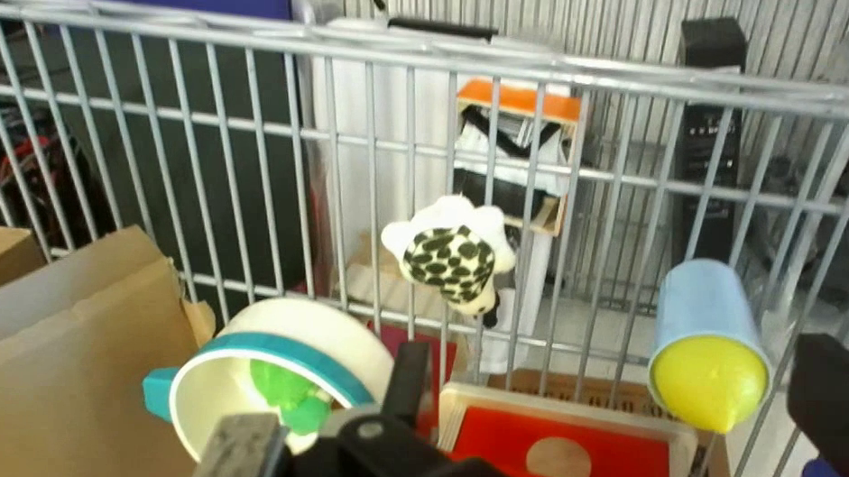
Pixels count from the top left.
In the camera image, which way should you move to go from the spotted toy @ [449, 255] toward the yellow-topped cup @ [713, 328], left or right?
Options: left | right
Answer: right
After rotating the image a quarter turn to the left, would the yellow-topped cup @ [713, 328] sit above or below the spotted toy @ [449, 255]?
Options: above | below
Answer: above
